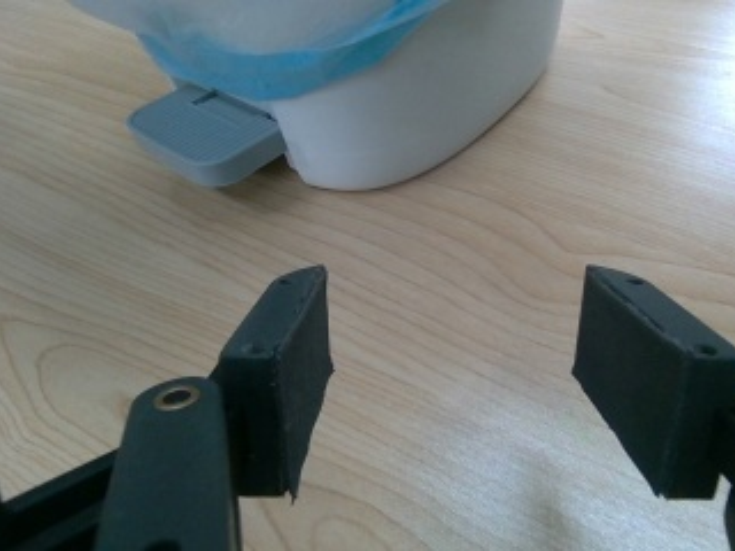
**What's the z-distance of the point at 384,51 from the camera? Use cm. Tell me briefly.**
Somewhere near 15.4 centimetres.

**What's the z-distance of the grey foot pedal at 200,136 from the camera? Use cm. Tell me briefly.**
Somewhere near 20.0 centimetres.

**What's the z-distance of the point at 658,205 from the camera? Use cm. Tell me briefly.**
Somewhere near 18.2 centimetres.

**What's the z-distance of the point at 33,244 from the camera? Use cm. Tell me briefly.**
Somewhere near 22.3 centimetres.

